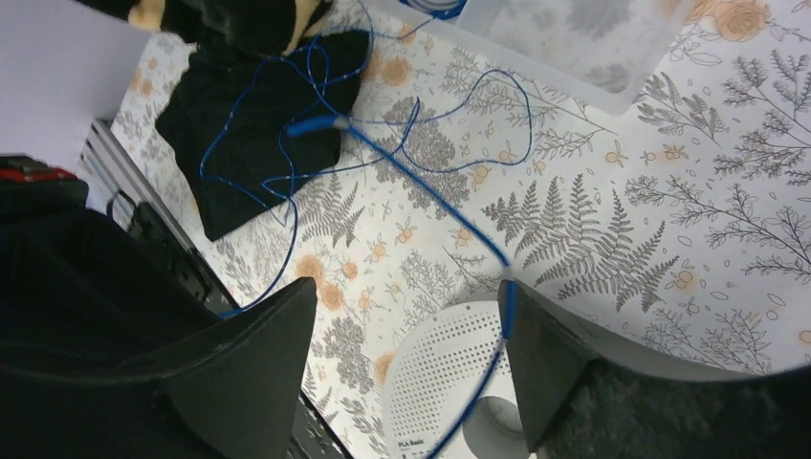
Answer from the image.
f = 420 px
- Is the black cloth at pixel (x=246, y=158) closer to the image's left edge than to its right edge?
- yes
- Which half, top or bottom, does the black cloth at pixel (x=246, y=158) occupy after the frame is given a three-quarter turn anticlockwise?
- top
